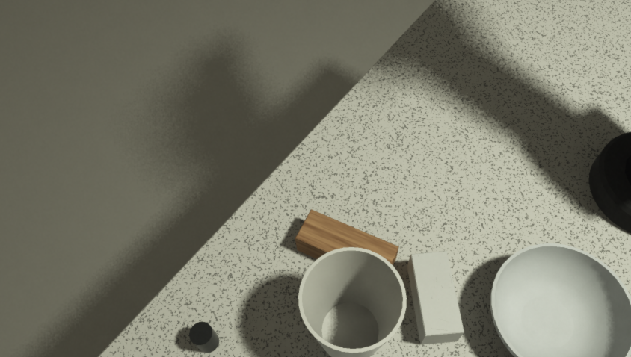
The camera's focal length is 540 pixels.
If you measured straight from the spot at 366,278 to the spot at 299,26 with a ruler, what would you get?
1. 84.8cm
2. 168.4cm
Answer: 2
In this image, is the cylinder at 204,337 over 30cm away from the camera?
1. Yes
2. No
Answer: 1
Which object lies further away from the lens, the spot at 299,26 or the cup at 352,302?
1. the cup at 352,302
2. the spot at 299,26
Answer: 2
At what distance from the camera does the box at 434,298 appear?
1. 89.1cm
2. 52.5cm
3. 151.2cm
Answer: 2
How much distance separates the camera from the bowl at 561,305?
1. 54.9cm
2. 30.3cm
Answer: 1
